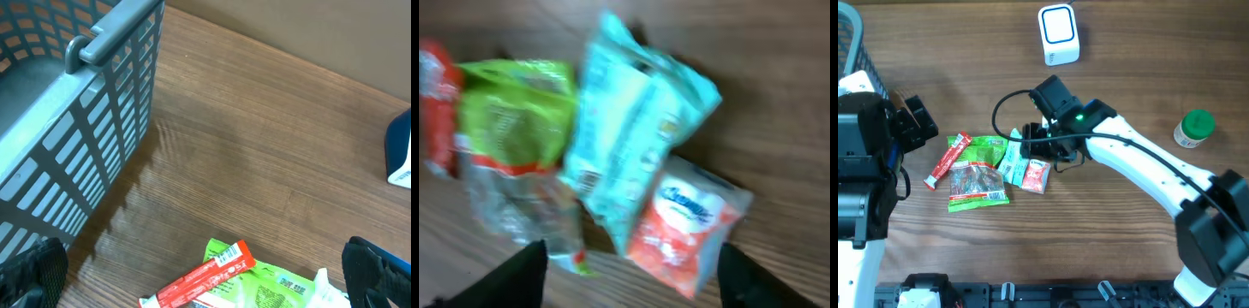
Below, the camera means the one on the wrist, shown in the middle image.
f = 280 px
Operator: What lateral and vertical jog brings the TCP onto the line toward the teal packet seen at (x=635, y=128)?
Robot: right: 0.1 in, up: 1.0 in
Operator: Project the fingertip-to-red-white packet seen at (x=690, y=223) vector onto the approach axis: how long is it?
Robot: about 1.8 in
Operator: Please say if the red-white packet seen at (x=690, y=223) is on the left or right of the tool.
Robot: right
Operator: How much reach is still needed along the approach axis to get level with the teal packet seen at (x=635, y=128)?
Robot: about 2.3 in
